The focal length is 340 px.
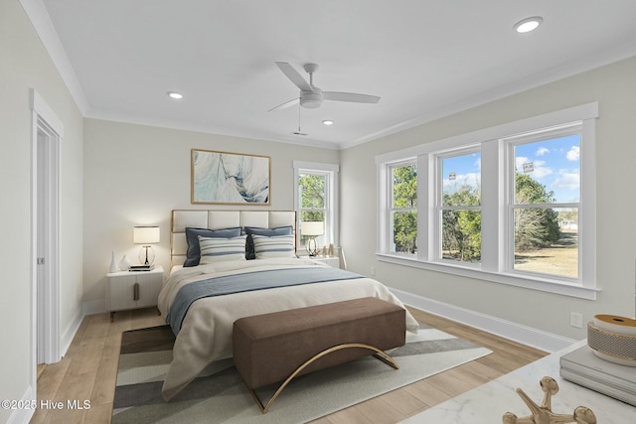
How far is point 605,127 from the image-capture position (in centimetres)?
271

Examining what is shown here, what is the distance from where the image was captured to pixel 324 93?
2924 millimetres

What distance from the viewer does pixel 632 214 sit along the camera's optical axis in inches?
101

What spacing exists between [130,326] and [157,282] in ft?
1.83

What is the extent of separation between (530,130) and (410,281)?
2.34 metres

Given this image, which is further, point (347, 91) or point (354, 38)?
point (347, 91)

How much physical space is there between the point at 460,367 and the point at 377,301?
85 cm

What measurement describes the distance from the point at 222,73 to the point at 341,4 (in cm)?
145

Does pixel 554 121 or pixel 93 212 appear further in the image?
pixel 93 212

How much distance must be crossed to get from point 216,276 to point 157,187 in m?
1.95

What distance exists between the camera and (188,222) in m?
4.61

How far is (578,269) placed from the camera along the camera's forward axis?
2.95 m

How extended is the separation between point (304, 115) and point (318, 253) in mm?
2392

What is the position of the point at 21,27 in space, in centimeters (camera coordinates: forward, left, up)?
(198, 175, 109)

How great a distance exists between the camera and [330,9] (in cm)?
215

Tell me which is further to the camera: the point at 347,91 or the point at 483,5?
the point at 347,91

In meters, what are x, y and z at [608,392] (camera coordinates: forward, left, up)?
(0.82, -0.71, -0.44)

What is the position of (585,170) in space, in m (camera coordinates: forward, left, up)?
(2.82, -2.25, 0.35)

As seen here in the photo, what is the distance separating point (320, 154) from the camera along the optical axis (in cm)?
589

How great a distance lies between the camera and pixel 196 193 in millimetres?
4797

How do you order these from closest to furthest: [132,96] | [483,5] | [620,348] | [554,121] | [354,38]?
[620,348], [483,5], [354,38], [554,121], [132,96]

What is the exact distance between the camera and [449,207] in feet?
13.7

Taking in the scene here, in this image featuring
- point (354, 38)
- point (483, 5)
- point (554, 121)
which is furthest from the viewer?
point (554, 121)
